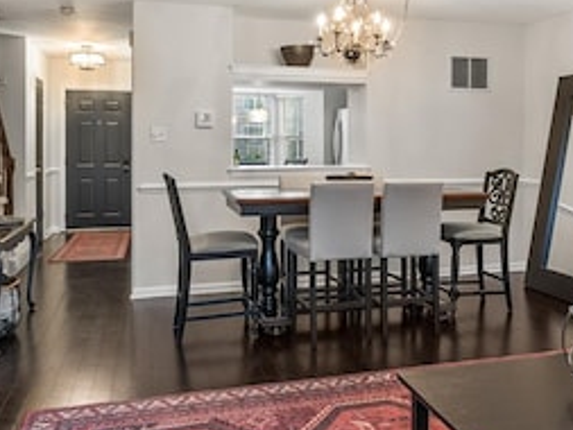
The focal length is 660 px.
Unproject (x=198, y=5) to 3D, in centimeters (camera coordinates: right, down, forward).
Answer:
(-68, -168, 515)

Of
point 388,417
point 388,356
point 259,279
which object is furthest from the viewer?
point 259,279

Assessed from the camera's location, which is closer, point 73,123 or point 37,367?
point 37,367

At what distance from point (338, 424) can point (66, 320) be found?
255 centimetres

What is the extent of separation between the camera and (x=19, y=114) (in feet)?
23.4

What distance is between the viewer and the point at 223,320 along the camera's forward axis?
15.3ft

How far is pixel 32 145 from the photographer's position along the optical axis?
7403mm

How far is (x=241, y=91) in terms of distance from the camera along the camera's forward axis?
6.24 meters

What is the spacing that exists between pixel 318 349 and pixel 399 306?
96 cm

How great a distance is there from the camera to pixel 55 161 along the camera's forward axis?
8686mm

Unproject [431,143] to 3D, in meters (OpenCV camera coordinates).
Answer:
(1.35, -0.66, 5.87)

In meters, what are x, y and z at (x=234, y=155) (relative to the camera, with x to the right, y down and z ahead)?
(-0.42, -0.53, 5.66)

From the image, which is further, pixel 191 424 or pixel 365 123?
pixel 365 123

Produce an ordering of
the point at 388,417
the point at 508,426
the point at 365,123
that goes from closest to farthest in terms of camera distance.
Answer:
the point at 508,426 < the point at 388,417 < the point at 365,123

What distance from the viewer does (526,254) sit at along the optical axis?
597cm

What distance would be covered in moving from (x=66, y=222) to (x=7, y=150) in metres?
2.38

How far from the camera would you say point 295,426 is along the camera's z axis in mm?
2890

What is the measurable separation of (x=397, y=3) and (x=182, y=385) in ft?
10.7

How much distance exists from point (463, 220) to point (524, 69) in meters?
1.57

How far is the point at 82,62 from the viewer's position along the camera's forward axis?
24.8 ft

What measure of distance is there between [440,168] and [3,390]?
3.92 metres

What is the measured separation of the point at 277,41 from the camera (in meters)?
5.57

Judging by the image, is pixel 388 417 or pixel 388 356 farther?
pixel 388 356
